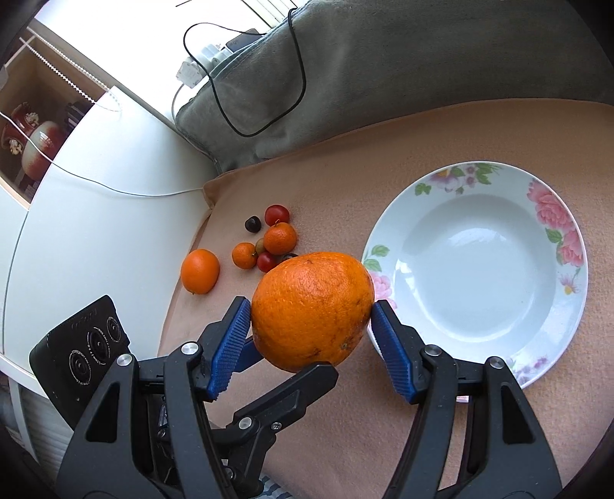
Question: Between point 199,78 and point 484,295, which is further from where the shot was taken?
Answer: point 199,78

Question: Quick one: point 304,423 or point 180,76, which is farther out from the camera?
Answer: point 180,76

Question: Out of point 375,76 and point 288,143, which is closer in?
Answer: point 375,76

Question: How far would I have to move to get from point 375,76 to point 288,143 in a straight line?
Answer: 19 cm

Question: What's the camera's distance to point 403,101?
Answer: 23 cm

